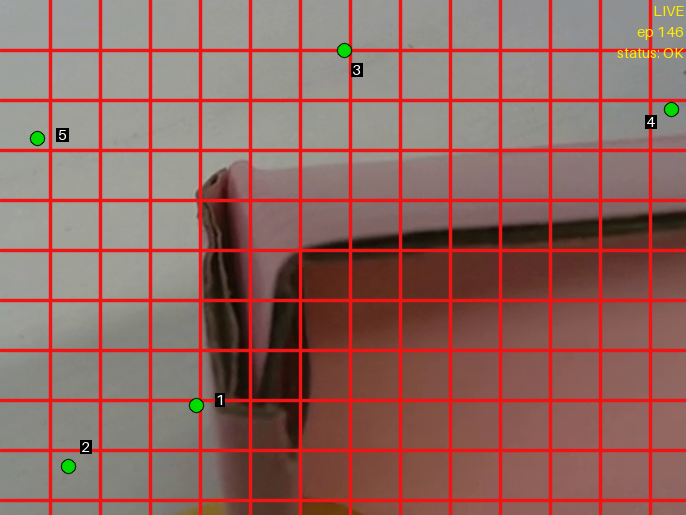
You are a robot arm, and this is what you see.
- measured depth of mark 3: 10.3 inches
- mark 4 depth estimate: 9.1 inches
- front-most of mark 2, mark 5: mark 2
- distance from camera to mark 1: 6.3 inches
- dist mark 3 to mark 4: 4.5 inches
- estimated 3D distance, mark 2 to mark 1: 1.3 inches
